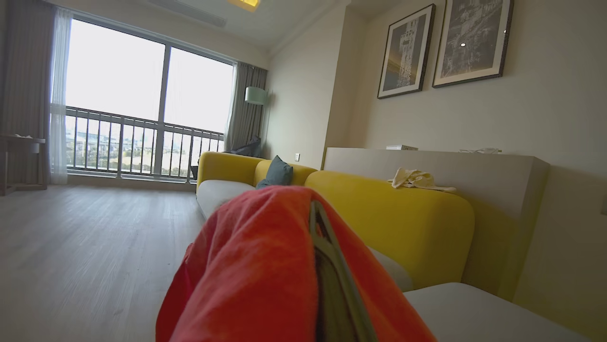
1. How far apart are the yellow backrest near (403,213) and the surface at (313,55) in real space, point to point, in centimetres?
About 191.2 centimetres.
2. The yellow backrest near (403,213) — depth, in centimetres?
It's about 100.4 centimetres away.
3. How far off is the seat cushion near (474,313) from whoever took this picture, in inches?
25.5 inches or so.
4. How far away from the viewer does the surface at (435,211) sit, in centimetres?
Close to 90.6 centimetres.
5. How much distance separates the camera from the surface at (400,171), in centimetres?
About 114.1 centimetres.
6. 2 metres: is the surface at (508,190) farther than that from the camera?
no
